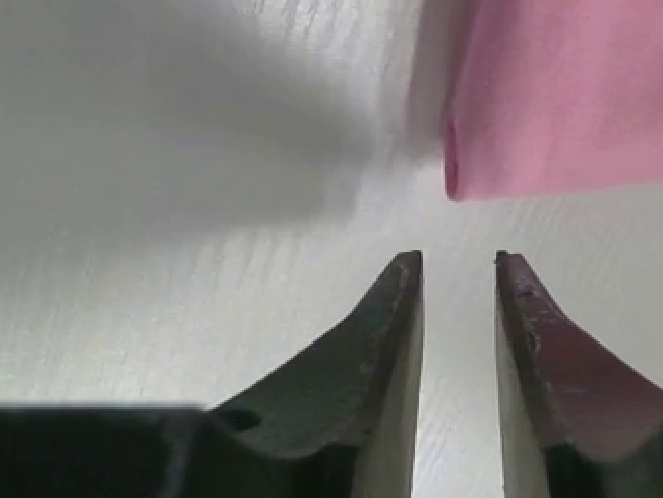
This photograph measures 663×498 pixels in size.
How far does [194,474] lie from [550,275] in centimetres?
16.7

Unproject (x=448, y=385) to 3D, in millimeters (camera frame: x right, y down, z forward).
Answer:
(29, 34, 196)

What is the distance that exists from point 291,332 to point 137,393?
30mm

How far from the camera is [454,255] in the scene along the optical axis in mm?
171

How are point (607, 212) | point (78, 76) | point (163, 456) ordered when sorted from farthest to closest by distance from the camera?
1. point (607, 212)
2. point (78, 76)
3. point (163, 456)

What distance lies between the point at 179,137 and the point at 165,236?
18 millimetres

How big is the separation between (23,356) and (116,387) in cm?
1.8

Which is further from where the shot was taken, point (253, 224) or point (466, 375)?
point (466, 375)

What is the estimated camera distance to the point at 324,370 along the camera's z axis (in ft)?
0.294

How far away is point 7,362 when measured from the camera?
0.139 meters

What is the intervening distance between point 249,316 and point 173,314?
15 millimetres

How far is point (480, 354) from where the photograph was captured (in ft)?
0.640

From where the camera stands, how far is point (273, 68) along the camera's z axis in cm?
13.0

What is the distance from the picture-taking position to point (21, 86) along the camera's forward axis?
116 mm

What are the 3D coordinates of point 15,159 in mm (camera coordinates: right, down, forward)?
(-46, -13, 121)

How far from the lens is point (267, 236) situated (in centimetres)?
14.6

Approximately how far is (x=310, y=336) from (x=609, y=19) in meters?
0.088

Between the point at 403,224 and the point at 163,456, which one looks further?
the point at 403,224

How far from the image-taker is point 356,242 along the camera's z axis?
0.156 metres

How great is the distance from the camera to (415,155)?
5.95 inches

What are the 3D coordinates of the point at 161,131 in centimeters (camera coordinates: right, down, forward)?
(-2.7, -1.9, 12.8)

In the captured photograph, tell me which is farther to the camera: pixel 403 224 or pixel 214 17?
pixel 403 224

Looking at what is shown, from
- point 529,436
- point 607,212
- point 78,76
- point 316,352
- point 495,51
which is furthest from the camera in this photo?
point 607,212
